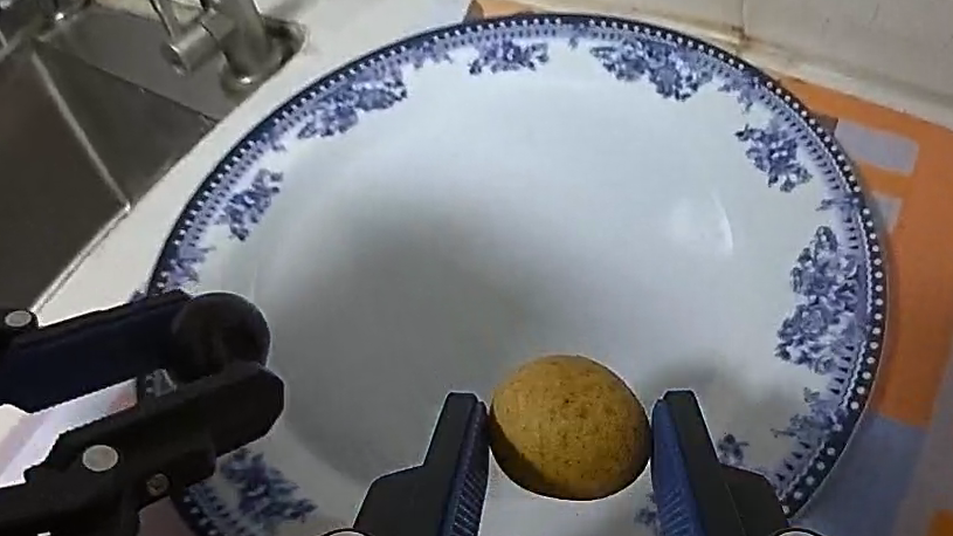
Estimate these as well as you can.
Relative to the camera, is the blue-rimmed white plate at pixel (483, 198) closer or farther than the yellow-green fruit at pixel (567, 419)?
Farther.
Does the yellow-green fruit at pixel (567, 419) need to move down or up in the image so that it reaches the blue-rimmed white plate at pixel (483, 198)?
Up.
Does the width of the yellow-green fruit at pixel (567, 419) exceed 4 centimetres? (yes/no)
No.
